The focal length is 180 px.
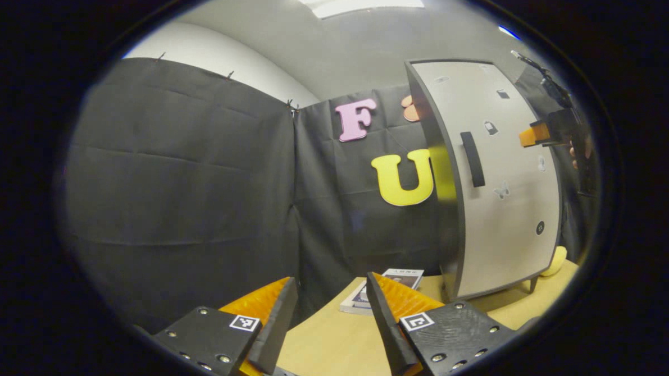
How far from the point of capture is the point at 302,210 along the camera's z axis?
44.38 inches

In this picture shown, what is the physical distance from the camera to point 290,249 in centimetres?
99.1

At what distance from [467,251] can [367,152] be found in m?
0.84

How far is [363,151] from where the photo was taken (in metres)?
1.05

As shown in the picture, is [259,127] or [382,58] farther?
[382,58]

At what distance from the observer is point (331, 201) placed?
1079 mm

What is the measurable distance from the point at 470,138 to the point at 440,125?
0.339 ft

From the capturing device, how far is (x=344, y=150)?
43.37 inches

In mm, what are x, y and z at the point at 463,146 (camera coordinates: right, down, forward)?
(320, -118, 351)

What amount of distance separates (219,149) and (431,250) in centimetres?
125.8

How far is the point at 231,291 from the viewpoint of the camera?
60.4 centimetres

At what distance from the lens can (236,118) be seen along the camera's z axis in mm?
836

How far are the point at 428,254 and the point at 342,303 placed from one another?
56.5 cm

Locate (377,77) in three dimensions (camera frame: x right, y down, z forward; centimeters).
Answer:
(65.0, -185.4, 211.8)

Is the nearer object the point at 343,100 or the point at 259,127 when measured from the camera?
the point at 259,127

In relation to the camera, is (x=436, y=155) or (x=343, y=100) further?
(x=343, y=100)

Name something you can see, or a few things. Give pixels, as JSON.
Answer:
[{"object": "pale wooden table", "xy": [331, 351]}]

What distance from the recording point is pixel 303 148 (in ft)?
3.89
